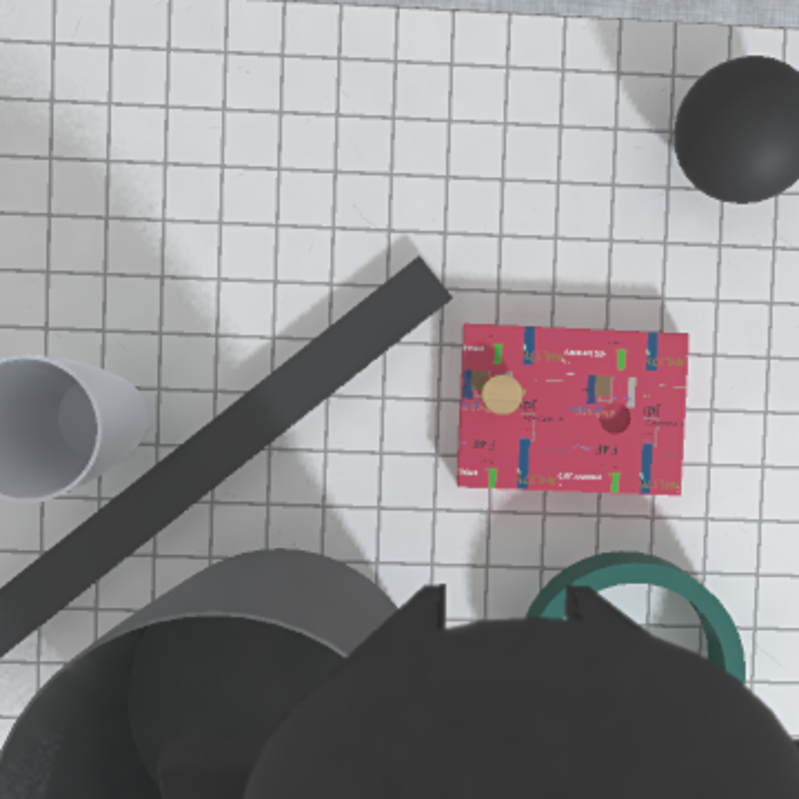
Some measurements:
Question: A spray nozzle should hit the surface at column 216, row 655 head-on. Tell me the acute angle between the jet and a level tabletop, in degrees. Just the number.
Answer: 90

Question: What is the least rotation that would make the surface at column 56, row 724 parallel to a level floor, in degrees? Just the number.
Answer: 88

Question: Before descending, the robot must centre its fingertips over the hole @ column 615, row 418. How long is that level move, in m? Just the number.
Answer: 0.07

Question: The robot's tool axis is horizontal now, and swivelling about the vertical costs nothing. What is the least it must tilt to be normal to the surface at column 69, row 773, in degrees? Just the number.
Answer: 2

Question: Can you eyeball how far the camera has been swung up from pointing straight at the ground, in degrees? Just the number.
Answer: 3

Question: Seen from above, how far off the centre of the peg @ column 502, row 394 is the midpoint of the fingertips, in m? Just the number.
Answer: 0.04

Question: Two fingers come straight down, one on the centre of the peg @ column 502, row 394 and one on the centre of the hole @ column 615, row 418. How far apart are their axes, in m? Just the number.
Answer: 0.05

